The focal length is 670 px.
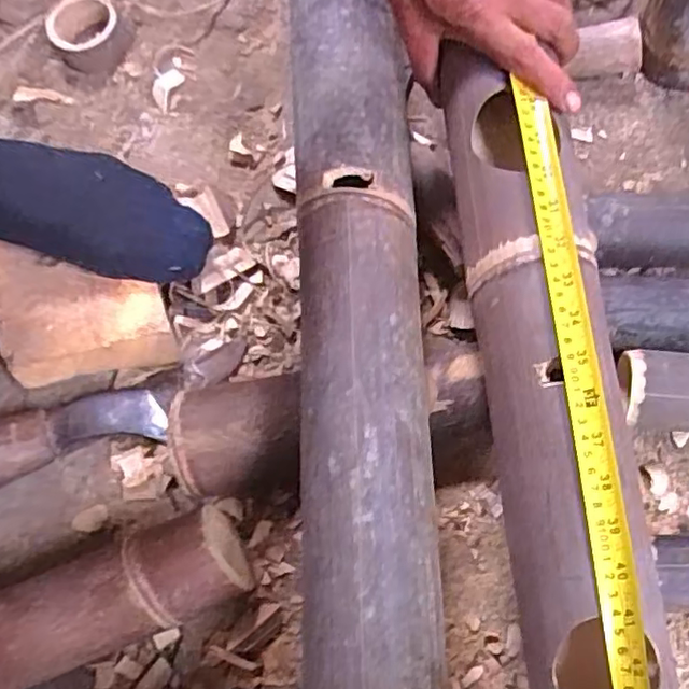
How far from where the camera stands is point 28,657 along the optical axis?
1.458ft

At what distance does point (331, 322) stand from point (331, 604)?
0.174 m

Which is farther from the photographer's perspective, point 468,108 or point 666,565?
point 468,108

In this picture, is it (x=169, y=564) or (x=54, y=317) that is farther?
(x=54, y=317)

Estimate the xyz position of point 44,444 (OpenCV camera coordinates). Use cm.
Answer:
(-21.1, 7.6, 53.0)

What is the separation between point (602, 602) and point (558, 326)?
0.163 metres

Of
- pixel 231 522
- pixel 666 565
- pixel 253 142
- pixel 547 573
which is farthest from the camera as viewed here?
pixel 253 142

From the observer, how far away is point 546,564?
1.193 feet

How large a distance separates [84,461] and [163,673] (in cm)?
17.0

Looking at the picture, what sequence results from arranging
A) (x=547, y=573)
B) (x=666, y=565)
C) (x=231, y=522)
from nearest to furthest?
(x=547, y=573) → (x=666, y=565) → (x=231, y=522)

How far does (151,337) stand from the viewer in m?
0.539

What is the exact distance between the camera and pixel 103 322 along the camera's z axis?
0.539m

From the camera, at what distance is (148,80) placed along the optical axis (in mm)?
694

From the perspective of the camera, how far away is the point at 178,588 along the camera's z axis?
444 millimetres

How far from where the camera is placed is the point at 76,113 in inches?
27.90

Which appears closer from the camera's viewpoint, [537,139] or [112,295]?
[537,139]

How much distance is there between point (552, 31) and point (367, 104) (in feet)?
0.445

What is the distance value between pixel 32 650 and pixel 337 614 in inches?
8.05

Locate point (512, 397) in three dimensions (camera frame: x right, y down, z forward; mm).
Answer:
(105, 34, 403)

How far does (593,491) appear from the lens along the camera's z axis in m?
0.360

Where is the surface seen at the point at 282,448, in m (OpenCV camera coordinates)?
(-0.040, 0.075, 0.480)

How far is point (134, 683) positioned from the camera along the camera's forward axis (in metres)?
0.492

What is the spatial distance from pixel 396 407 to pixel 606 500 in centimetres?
13.8
